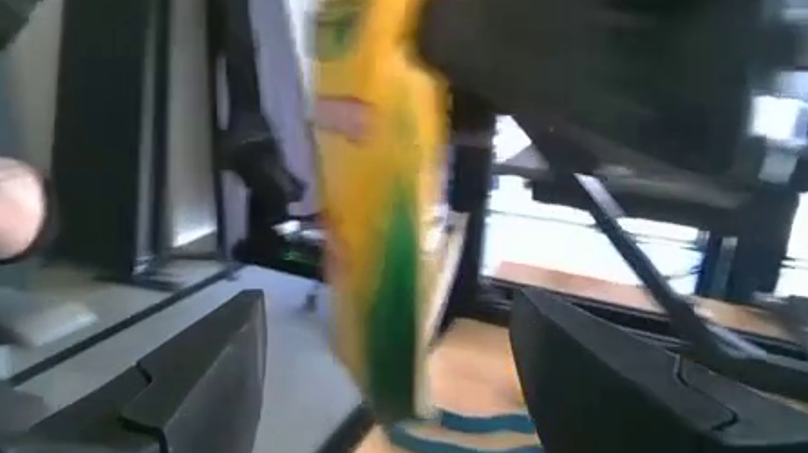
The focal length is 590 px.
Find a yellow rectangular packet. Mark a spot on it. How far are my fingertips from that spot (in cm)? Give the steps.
Where the fingertips would meet: pixel (401, 307), depth: about 10.9 cm
Yellow rectangular packet: pixel (382, 98), depth: about 10.7 cm
Ahead = object depth - fingertip depth = 10.7 - 10.9 = -0.2 cm
Right of the fingertips: about -0.4 cm
Down from the fingertips: about -3.9 cm
Total distance = sqrt(ahead^2 + right^2 + down^2) = sqrt((-0.2)^2 + (-0.4)^2 + (-3.9)^2) = 3.9 cm
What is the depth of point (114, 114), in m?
2.506
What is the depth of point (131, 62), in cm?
241.7
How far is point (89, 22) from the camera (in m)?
2.452
